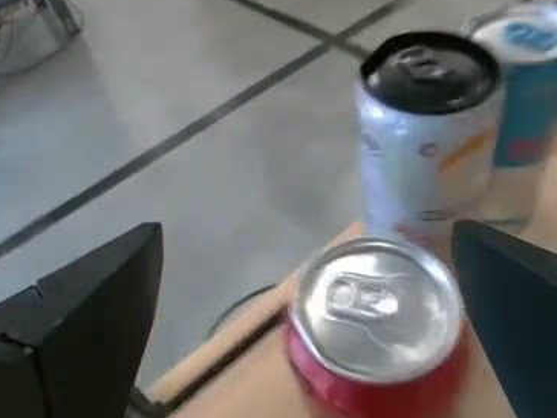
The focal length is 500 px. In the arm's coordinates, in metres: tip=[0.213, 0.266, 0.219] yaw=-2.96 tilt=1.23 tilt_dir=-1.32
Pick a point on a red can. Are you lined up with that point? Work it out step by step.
Red can: at (374, 340)
Spot straight below the gripper: (340, 374)
Gap right in the picture ≈ 0.011 m
Gap up in the picture ≈ 0.009 m
Picture right, in the arm's axes = (cos(yaw), sin(yaw)) = (cos(-2.96), sin(-2.96)) = (-0.984, -0.181)
Picture up, in the arm's axes = (-sin(yaw), cos(yaw)) = (0.181, -0.984)
Move = gap right × picture right + gap up × picture up = 0.011 × (-0.984, -0.181) + 0.009 × (0.181, -0.984) = (-0.009, -0.011) m
Target = tip + move = (0.213, 0.266) + (-0.009, -0.011) = (0.204, 0.255) m
Length of the move = √((-0.009)² + (-0.011)²) = 0.014 m
Lined up (within 0.02 m)? 0.014 < 0.02, so yes
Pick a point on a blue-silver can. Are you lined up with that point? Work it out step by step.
Blue-silver can: at (530, 32)
Spot straight below the gripper: (340, 374)
Gap right in the picture ≈ 0.108 m
Gap up in the picture ≈ 0.147 m
Picture right, in the arm's axes = (cos(yaw), sin(yaw)) = (cos(-2.96), sin(-2.96)) = (-0.984, -0.181)
Picture up, in the arm's axes = (-sin(yaw), cos(yaw)) = (0.181, -0.984)
Move = gap right × picture right + gap up × picture up = 0.108 × (-0.984, -0.181) + 0.147 × (0.181, -0.984) = (-0.080, -0.164) m
Target = tip + move = (0.213, 0.266) + (-0.080, -0.164) = (0.133, 0.102) m
Length of the move = √((-0.080)² + (-0.164)²) = 0.182 m
Lined up (within 0.02 m)? 0.182 ≥ 0.02, so no
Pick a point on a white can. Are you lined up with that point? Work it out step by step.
White can: at (427, 92)
Spot straight below the gripper: (340, 374)
Gap right in the picture ≈ 0.047 m
Gap up in the picture ≈ 0.088 m
Picture right, in the arm's axes = (cos(yaw), sin(yaw)) = (cos(-2.96), sin(-2.96)) = (-0.984, -0.181)
Picture up, in the arm's axes = (-sin(yaw), cos(yaw)) = (0.181, -0.984)
Move = gap right × picture right + gap up × picture up = 0.047 × (-0.984, -0.181) + 0.088 × (0.181, -0.984) = (-0.030, -0.095) m
Target = tip + move = (0.213, 0.266) + (-0.030, -0.095) = (0.183, 0.171) m
Length of the move = √((-0.030)² + (-0.095)²) = 0.100 m
Lined up (within 0.02 m)? 0.100 ≥ 0.02, so no
